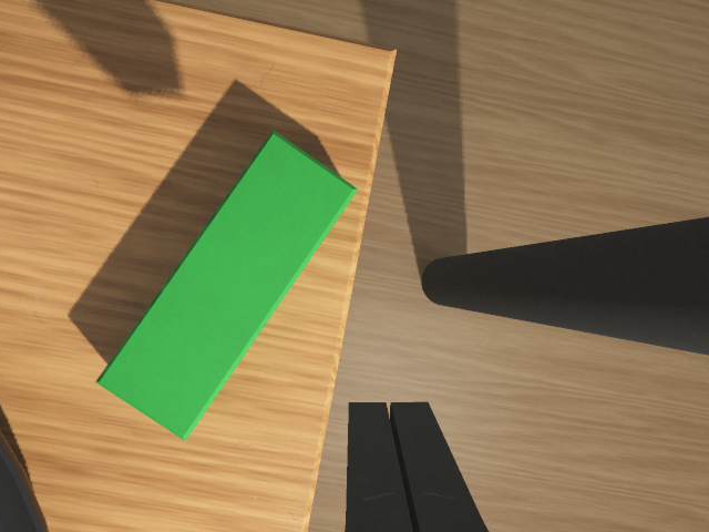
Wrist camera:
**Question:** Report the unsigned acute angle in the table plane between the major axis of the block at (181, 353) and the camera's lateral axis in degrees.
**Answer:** 56

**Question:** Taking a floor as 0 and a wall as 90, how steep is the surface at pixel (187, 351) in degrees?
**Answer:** 0

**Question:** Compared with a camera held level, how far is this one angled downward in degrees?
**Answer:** 85

